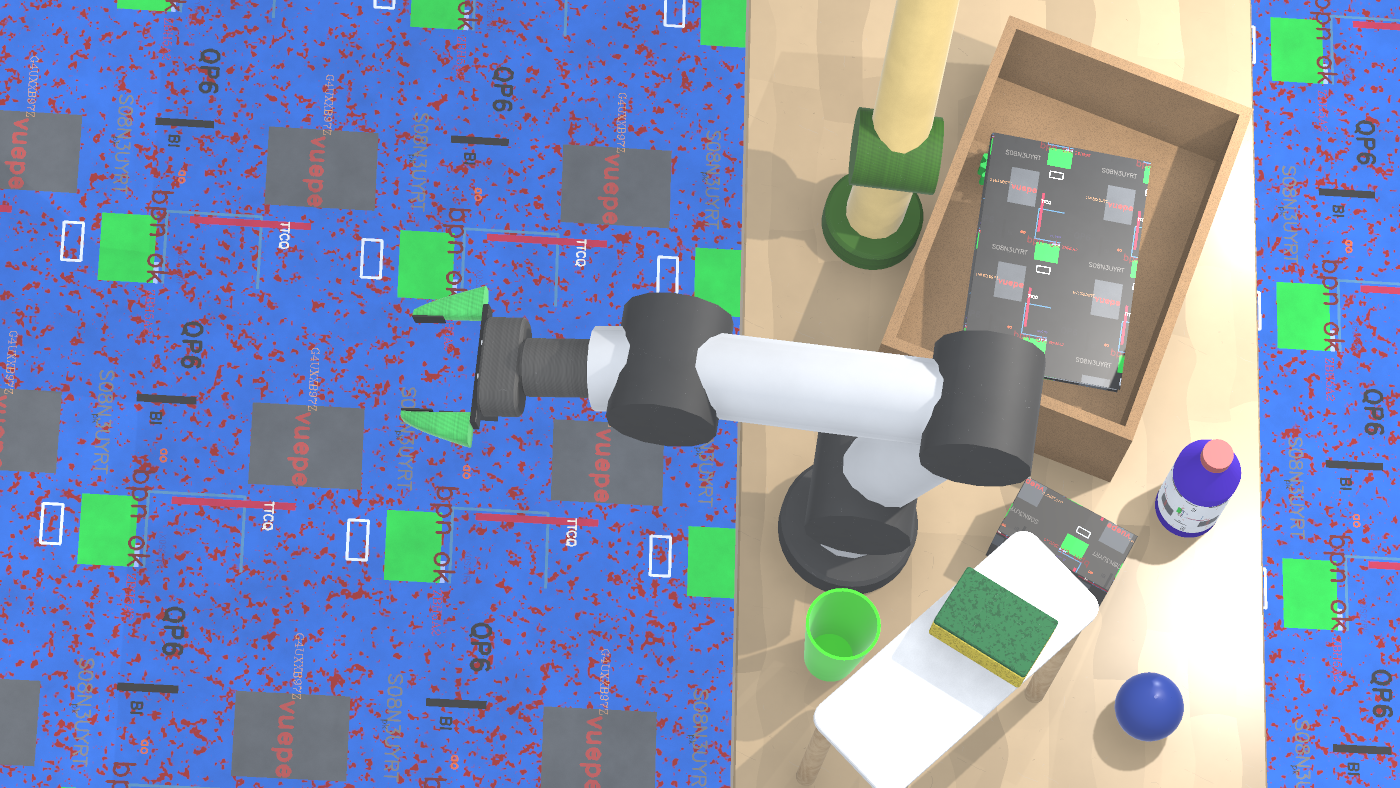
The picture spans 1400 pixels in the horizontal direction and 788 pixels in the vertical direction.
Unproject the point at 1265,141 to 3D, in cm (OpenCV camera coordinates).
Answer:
(67.6, -30.2, 576.4)

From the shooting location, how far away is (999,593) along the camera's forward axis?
441.8 cm

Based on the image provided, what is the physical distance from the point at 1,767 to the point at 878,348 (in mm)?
1189

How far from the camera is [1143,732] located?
4.628m

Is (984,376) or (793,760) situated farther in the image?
(793,760)

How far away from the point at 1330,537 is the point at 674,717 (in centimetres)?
80.1

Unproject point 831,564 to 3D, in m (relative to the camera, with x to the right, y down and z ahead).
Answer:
(0.127, 0.165, 4.668)

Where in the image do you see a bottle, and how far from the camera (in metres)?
(1198, 487), 4.645 metres

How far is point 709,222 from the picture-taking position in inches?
222.62

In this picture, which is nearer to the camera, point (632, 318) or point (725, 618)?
point (632, 318)

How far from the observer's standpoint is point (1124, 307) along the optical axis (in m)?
4.767

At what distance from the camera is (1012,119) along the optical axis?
489.0cm

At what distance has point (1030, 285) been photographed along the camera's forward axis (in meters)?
4.758

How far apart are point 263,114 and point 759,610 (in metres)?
1.242

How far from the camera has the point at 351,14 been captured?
18.709 feet

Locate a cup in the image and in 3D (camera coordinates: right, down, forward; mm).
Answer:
(839, 633), at (135, 232, 4671)

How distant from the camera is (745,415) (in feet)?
14.422

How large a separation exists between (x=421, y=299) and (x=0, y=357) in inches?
19.18

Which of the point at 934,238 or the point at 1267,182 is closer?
the point at 934,238
